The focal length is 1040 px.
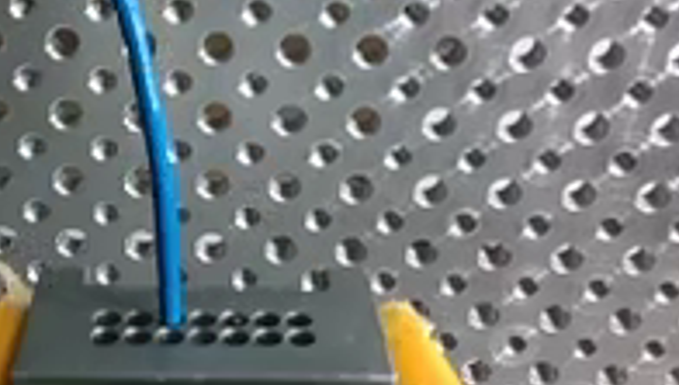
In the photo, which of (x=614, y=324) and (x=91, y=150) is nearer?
(x=91, y=150)

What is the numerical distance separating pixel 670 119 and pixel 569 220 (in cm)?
3.7

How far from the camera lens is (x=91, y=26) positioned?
0.263 metres

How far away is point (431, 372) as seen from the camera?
0.411 ft

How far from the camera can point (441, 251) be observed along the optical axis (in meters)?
0.303

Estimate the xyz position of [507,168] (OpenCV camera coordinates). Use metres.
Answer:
(0.045, -0.007, 0.293)

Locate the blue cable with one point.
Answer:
[147, 60]

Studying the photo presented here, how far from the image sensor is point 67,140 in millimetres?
277

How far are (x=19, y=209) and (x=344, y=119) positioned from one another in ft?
0.310

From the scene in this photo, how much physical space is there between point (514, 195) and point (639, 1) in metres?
0.060

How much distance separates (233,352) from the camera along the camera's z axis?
0.389 feet

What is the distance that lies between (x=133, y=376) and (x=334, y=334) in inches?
0.93

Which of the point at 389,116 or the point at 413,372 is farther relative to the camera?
the point at 389,116

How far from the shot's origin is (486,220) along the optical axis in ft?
0.984

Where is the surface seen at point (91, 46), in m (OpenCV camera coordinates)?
(-0.064, -0.038, 0.266)

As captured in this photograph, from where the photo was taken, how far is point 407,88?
28.4cm

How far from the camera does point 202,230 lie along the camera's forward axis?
0.293 meters

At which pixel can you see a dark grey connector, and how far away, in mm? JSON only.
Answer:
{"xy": [199, 369], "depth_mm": 117}

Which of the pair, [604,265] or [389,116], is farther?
[604,265]
